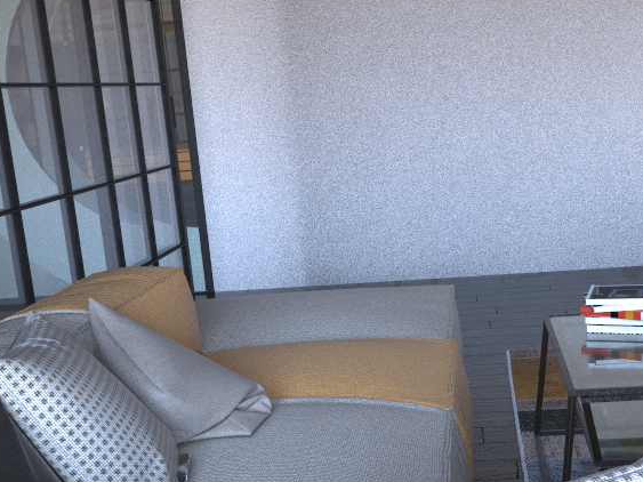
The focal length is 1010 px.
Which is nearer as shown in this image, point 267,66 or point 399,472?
point 399,472

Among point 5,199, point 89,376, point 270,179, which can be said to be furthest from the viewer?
point 270,179

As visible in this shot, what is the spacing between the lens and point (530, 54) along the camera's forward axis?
5.60 metres

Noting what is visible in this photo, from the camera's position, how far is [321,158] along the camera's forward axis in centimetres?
585

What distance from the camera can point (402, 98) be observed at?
574 cm

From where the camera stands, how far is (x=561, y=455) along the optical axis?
2.89m

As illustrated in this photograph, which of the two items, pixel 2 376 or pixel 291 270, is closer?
pixel 2 376

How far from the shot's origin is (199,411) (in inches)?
79.6

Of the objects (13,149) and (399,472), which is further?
(13,149)

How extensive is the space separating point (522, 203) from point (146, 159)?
2245mm

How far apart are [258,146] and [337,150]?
1.49ft

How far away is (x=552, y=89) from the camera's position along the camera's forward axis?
5612 millimetres

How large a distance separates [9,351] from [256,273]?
4.17 m

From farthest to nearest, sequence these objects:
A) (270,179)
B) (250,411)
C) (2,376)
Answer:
(270,179) → (250,411) → (2,376)

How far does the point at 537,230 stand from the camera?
5740 mm

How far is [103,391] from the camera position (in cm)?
178

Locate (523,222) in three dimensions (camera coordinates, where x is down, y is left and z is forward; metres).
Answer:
(-0.11, -1.15, 5.74)

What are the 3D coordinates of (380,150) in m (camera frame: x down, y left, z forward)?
(-0.51, -0.34, 5.80)

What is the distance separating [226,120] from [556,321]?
11.1ft

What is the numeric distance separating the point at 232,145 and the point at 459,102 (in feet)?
4.32

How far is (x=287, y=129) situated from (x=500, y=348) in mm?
2207

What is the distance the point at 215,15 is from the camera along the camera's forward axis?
5817mm

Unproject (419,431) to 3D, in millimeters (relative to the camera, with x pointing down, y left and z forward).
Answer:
(405, -209, 2128)
